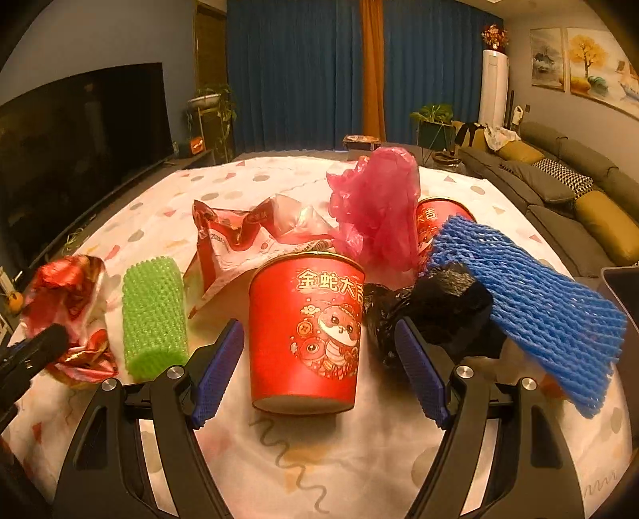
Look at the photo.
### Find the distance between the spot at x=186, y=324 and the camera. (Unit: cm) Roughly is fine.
17 centimetres or so.

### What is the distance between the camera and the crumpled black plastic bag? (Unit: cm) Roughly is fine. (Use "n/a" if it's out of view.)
11 centimetres, roughly.

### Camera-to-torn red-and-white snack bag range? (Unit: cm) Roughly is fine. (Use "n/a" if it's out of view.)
Maybe 18 centimetres.

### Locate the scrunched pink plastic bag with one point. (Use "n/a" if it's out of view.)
x=376, y=208

